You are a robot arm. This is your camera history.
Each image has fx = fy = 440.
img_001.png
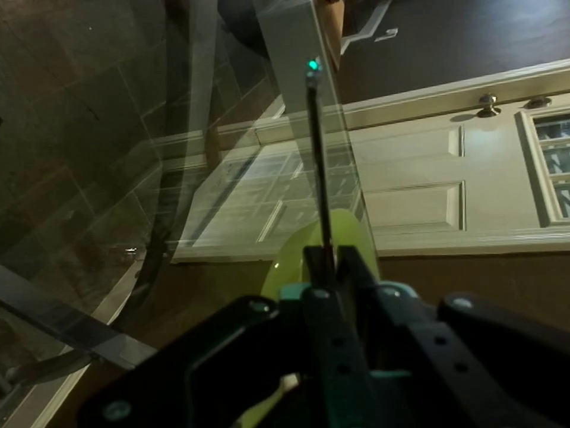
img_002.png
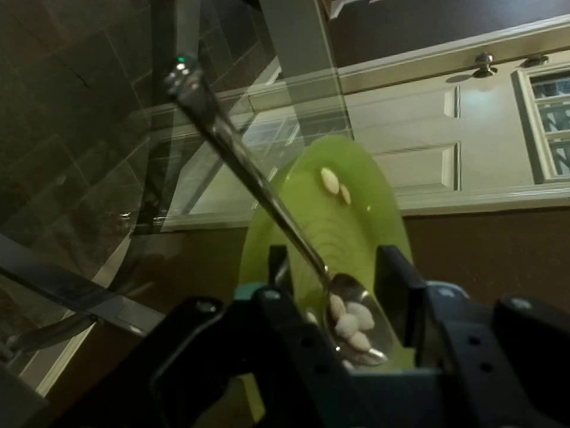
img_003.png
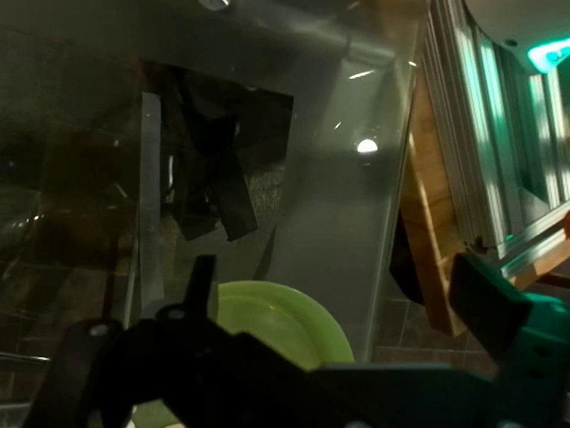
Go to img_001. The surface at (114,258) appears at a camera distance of 107.7 cm.
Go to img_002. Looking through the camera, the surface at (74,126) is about 99.3 cm away.
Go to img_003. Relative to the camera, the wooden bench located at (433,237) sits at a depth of 39.8 cm.
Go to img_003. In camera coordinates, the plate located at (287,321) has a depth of 29.4 cm.
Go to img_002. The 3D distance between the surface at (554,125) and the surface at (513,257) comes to 60.9 cm.
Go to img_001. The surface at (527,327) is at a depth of 11.2 cm.
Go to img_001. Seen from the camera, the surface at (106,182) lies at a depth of 106.7 cm.
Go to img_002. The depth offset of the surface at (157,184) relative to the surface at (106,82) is -69.1 cm.
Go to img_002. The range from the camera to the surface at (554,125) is 113.8 cm.
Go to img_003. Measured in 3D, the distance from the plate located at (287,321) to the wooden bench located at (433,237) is 17.5 cm.
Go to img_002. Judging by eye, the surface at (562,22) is 135.8 cm from the camera.
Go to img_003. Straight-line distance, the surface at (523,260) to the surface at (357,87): 22.4 cm.
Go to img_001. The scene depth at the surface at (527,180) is 108.9 cm.
